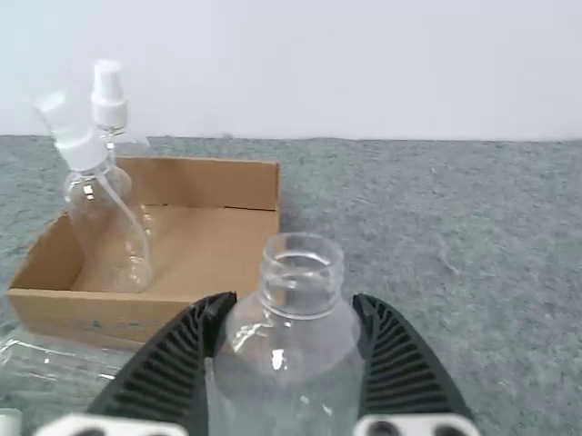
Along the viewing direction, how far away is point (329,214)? 39.8 centimetres.
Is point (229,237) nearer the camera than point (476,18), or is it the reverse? Point (229,237).
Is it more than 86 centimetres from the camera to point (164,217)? No.
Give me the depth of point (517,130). 53.5 centimetres.
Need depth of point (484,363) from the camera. 28.5 centimetres.
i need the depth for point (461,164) 48.6 centimetres.
